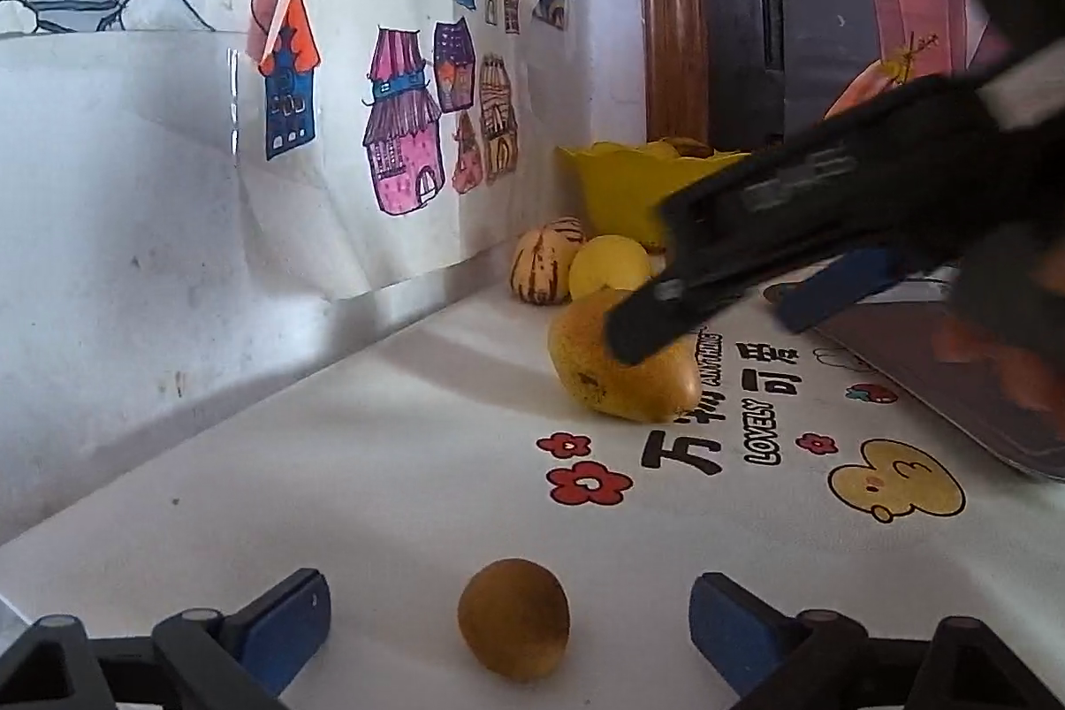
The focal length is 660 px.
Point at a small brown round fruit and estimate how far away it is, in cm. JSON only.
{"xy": [515, 621], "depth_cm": 14.3}
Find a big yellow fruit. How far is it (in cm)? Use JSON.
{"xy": [658, 389], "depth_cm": 26.4}
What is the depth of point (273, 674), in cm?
11.4
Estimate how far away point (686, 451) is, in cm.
25.6
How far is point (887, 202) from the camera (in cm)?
11.8
